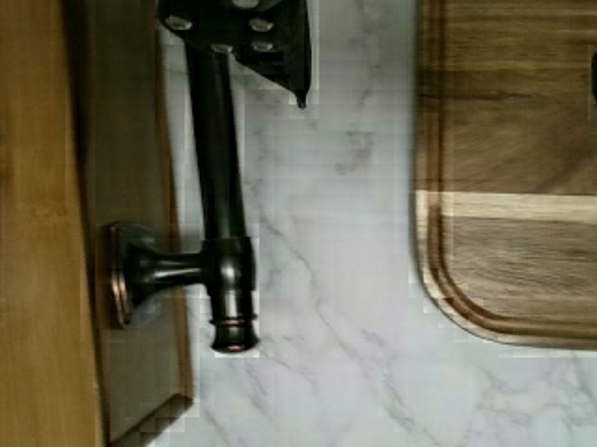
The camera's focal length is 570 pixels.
**Question:** Give me the depth of the bar handle at [219, 176]. Reply in plain English.
**Answer:** The camera is separated from the bar handle at [219, 176] by 0.286 m.

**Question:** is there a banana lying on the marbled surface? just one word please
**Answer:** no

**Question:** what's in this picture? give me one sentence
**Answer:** a dark metal bar on a mount sticks out from a wooden panel on the left, with a grooved wooden board on the right and a white marbled surface behind them.

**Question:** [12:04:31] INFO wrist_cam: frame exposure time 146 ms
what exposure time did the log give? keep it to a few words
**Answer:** 146 ms

**Question:** Please tell me whether point [291, 215] or point [222, 159] is farther from the camera. Reply in plain English.
**Answer:** Between point [291, 215] and point [222, 159], the more distant from the lens is point [291, 215].

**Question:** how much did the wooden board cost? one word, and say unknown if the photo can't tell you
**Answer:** unknown

**Question:** Find the depth of point [566, 36]. Reply in plain English.
**Answer:** From the viewpoint of this photo, point [566, 36] is 0.331 m away.

